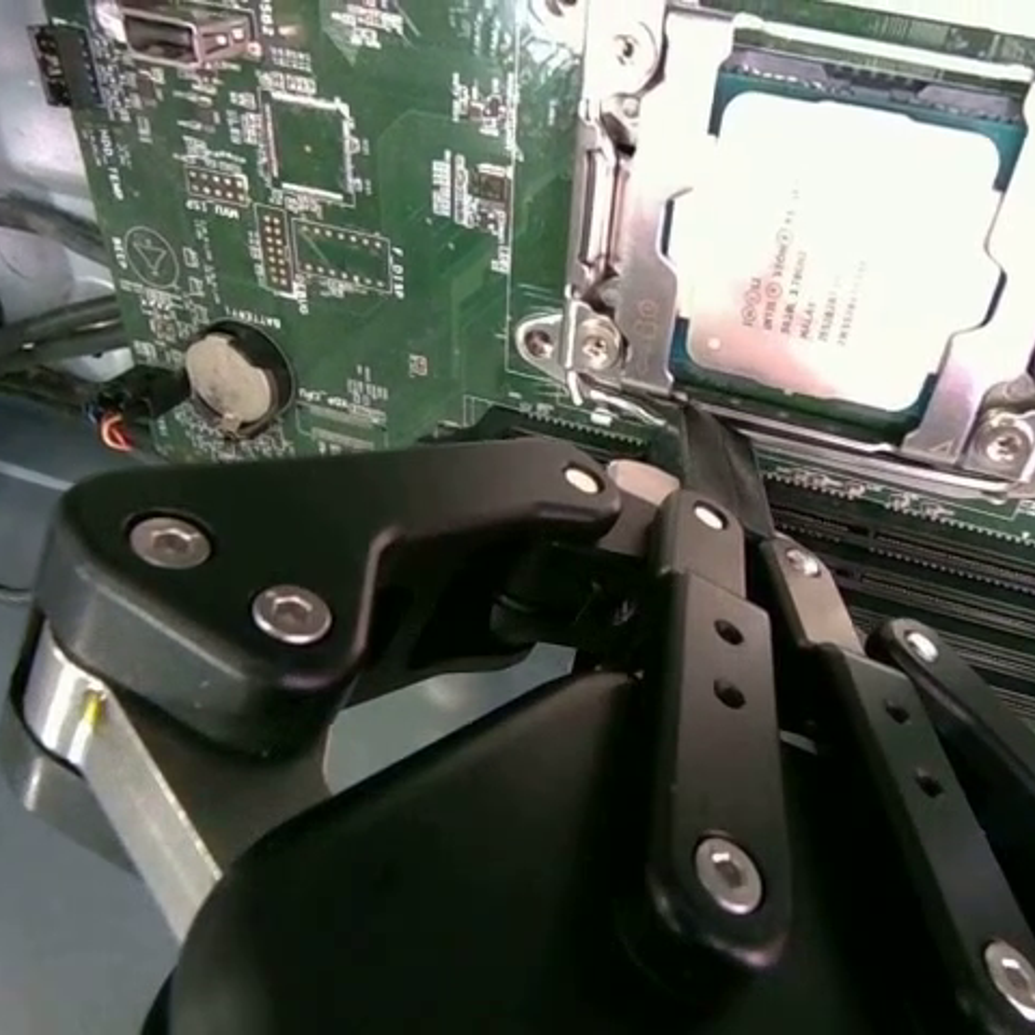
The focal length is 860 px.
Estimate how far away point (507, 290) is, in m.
0.15
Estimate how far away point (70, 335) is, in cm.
20.2
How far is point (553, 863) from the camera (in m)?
0.07
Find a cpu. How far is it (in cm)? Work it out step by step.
Position in the image: (852, 246)
Endpoints: (692, 226), (999, 284)
Size in pixels = sqrt((999 - 692)**2 + (284 - 226)**2) = 312 px
Actual size ~ 4.7 cm
Distance = focal length * actual size / size in pixels = 860 * 4.7 / 312 = 13.0 cm
